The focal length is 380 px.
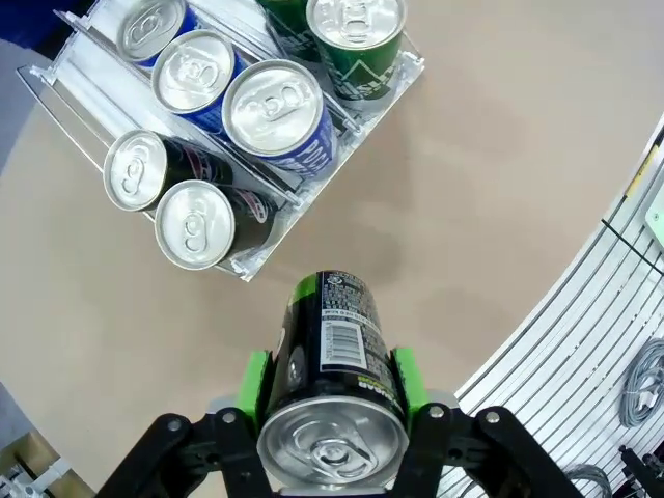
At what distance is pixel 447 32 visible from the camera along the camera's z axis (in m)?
0.295

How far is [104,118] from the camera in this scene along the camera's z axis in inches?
13.05

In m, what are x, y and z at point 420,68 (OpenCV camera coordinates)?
(0.077, -0.161, 0.296)

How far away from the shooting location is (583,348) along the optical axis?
1.454 feet

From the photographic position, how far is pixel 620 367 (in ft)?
1.449

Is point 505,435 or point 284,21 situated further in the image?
point 284,21

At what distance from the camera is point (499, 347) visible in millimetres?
322

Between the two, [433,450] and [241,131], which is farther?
[241,131]

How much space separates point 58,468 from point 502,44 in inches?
69.73

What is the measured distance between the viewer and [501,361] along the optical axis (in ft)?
1.495

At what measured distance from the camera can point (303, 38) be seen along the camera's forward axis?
0.726 ft

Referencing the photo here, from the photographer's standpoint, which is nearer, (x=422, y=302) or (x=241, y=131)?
(x=241, y=131)

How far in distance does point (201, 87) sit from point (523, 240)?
11.32 inches

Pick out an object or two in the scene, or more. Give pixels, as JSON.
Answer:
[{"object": "dispenser", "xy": [278, 220]}]

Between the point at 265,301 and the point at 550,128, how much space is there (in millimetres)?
314

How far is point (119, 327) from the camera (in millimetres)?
358

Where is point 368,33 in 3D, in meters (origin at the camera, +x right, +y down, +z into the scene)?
(0.019, -0.114, 0.172)

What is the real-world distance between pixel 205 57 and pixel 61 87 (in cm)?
31.6
